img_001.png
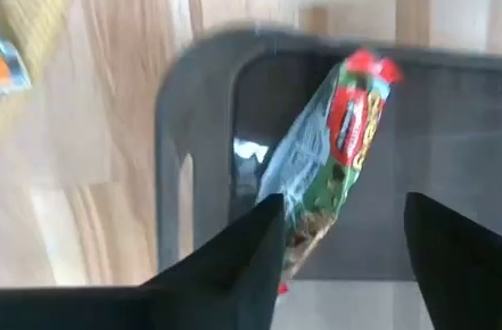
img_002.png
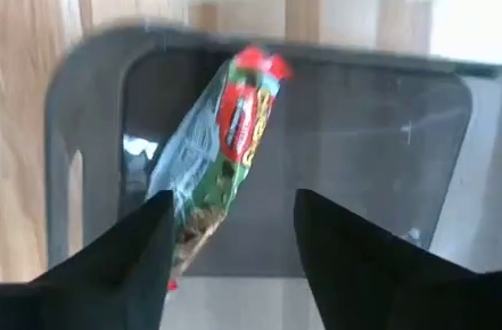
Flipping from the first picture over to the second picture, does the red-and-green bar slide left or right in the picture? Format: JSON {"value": "left"}
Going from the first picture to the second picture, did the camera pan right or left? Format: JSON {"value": "right"}
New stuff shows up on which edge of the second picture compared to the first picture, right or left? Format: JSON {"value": "right"}
